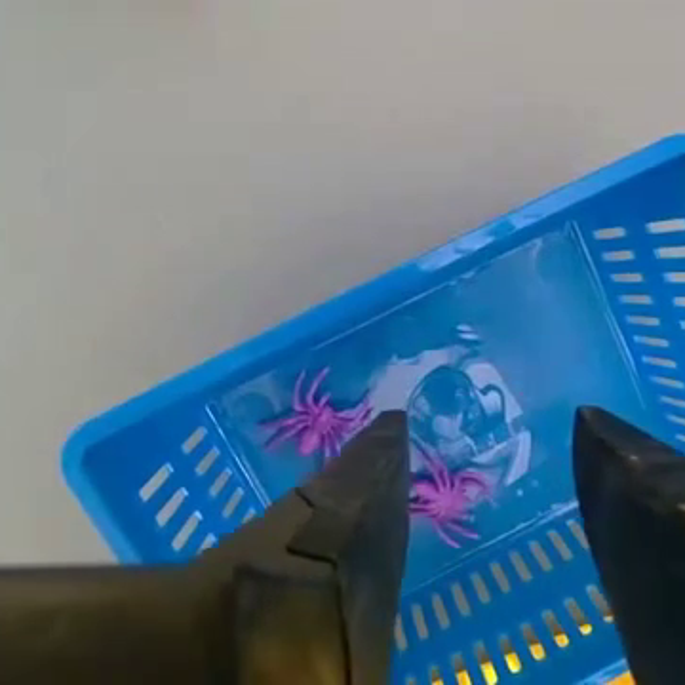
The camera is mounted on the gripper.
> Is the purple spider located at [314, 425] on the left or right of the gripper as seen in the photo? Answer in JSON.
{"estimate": "left"}
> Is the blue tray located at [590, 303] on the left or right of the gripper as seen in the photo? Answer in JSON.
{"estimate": "right"}
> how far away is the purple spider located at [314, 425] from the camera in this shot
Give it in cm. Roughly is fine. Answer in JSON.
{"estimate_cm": 18}
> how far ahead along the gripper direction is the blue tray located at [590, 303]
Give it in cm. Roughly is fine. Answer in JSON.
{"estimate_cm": 9}
